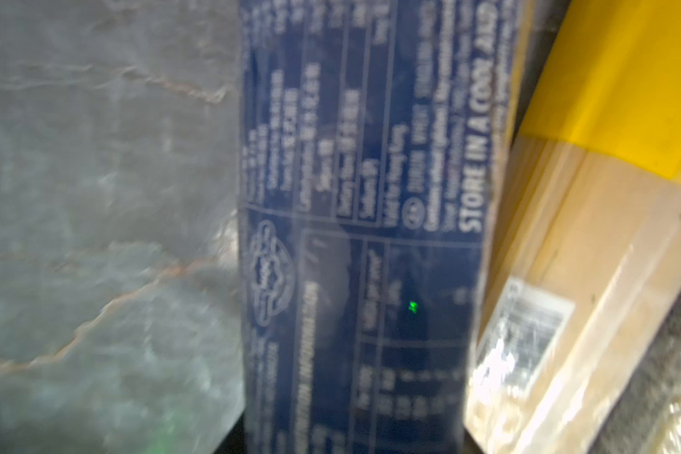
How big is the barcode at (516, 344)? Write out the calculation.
Real size ≈ 3.8 cm
Edge pixels: (497, 386), (543, 290)
Apparent size = √((543 − 497)² + (386 − 290)²) = 106 px
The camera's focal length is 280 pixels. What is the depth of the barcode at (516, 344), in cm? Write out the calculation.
Distance = focal length × real size / apparent size = 280 × 3.8 / 106 = 10.0 cm
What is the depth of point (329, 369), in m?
0.051
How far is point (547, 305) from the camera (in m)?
0.097
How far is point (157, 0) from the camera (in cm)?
9.5
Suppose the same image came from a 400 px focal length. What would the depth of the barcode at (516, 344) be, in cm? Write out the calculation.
Distance = focal length × real size / apparent size = 400 × 3.8 / 106 = 14.3 cm
